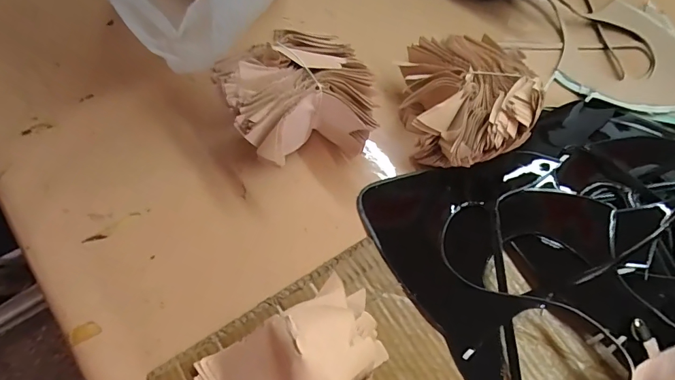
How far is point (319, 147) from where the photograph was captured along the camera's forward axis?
1.557 feet

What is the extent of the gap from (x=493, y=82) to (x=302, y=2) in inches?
10.95

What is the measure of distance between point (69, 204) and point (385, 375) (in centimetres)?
36.5

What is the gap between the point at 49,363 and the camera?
1075 millimetres

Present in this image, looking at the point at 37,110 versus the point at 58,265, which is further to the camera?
the point at 37,110

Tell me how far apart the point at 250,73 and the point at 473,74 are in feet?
0.765

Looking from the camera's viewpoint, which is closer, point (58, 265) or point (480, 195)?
point (58, 265)

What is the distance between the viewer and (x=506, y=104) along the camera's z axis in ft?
1.366

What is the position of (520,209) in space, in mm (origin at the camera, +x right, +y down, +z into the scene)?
(196, 21, 445)

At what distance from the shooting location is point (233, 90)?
38.9 centimetres

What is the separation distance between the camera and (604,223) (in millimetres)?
404

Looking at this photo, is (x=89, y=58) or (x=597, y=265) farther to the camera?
(x=89, y=58)

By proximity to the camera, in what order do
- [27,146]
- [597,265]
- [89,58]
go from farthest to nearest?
[89,58]
[27,146]
[597,265]

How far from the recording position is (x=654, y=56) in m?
0.561

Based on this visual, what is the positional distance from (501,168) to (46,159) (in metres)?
0.512

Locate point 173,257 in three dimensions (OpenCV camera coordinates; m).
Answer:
(-0.166, 0.069, 0.423)

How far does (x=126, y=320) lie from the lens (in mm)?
393

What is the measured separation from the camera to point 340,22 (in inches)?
22.36

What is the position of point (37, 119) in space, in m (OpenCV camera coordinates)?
(-0.332, -0.078, 0.461)

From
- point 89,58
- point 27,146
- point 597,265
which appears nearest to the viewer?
point 597,265

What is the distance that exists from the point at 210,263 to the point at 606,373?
39.9 cm

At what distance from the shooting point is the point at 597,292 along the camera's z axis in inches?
15.45

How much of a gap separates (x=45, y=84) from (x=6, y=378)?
0.978m
